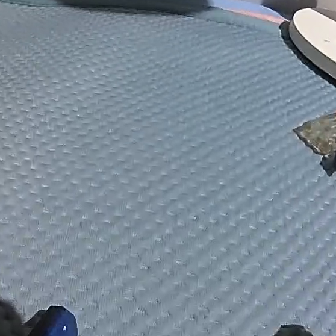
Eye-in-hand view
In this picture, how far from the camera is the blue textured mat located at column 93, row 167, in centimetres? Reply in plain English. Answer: Around 16.3 centimetres.
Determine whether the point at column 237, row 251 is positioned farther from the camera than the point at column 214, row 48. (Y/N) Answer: N
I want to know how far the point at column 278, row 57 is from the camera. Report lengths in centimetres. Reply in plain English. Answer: 25.7 centimetres or so.
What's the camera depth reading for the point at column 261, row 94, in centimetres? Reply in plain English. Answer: Looks like 22.0 centimetres.
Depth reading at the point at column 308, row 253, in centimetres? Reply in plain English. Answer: About 14.5 centimetres from the camera.
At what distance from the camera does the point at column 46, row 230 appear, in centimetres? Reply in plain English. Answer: It's 13.8 centimetres away.
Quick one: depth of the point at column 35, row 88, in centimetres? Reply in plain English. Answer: The point at column 35, row 88 sits about 19.8 centimetres away.
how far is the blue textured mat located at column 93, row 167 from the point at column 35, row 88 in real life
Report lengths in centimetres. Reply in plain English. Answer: About 7.0 centimetres.
